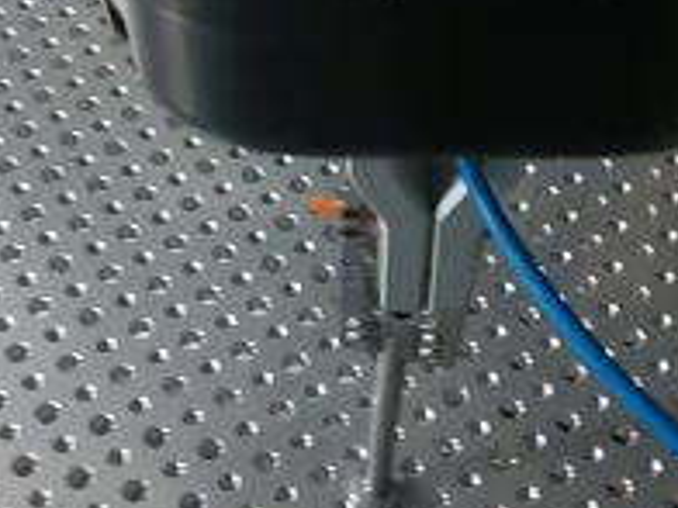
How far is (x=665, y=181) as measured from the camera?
0.435 metres

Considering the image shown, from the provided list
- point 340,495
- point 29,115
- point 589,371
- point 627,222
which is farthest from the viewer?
point 29,115

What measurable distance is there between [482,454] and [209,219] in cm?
14.3

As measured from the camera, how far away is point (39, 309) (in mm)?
405

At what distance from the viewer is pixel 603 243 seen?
16.47 inches

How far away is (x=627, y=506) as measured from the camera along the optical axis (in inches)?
14.13

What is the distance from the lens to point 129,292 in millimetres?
403

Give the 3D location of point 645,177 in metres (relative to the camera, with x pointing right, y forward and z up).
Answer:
(0.127, 0.436, 0.032)

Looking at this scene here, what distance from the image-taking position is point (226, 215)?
42.3 centimetres

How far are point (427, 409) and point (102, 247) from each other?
0.472ft

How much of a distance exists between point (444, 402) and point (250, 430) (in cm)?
7.0

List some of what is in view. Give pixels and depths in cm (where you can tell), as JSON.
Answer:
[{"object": "cable", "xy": [641, 399]}, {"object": "upright post", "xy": [385, 423], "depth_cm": 31.2}]

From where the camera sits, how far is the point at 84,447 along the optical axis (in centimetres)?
36.9

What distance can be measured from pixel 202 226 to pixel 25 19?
0.144 m

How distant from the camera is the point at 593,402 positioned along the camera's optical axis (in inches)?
15.05

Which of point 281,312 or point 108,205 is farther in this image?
point 108,205

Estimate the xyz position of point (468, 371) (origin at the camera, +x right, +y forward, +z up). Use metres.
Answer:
(0.048, 0.385, -0.043)

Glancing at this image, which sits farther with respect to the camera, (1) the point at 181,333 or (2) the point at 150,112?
(2) the point at 150,112
